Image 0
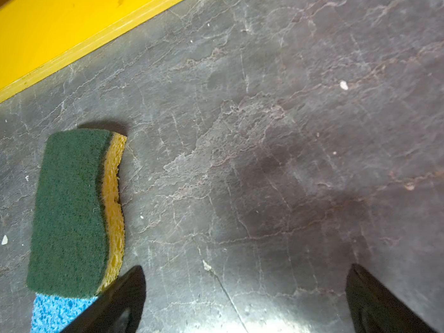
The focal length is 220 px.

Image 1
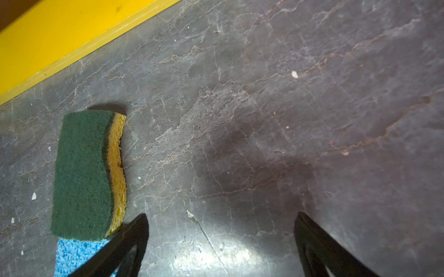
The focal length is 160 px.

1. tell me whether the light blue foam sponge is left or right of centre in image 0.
left
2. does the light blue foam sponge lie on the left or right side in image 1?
left
